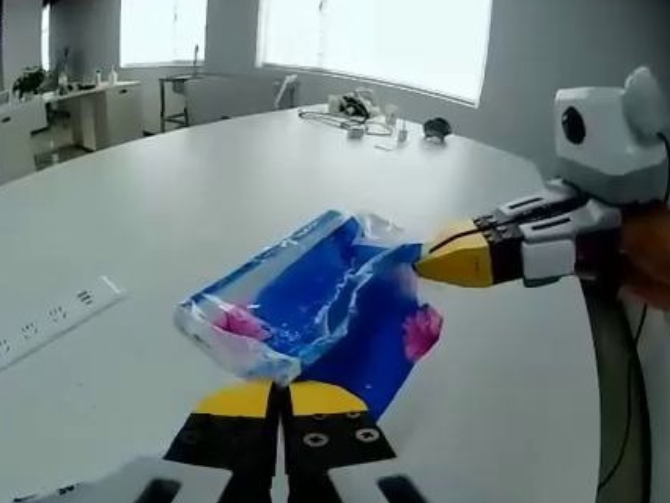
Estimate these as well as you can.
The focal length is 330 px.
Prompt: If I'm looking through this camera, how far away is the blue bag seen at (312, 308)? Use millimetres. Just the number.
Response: 164

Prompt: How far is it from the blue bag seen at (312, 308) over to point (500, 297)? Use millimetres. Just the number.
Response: 380

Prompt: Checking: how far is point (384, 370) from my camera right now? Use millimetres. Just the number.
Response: 160

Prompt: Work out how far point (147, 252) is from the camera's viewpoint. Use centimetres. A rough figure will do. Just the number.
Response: 40

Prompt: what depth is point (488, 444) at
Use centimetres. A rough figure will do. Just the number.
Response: 25

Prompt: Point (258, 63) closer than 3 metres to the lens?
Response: yes

